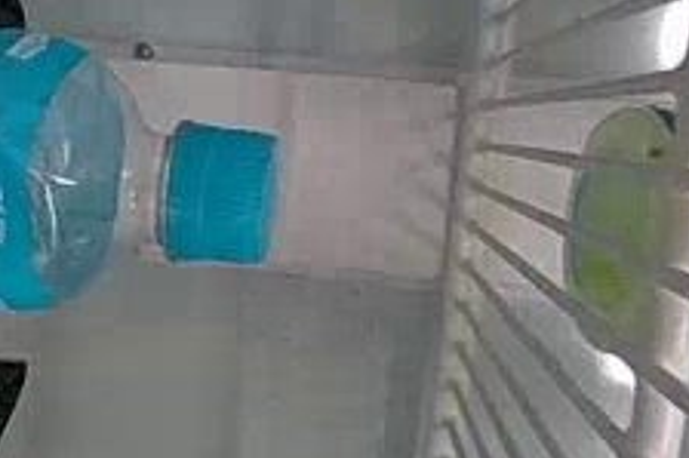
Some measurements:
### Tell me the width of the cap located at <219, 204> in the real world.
approximately 0.9in

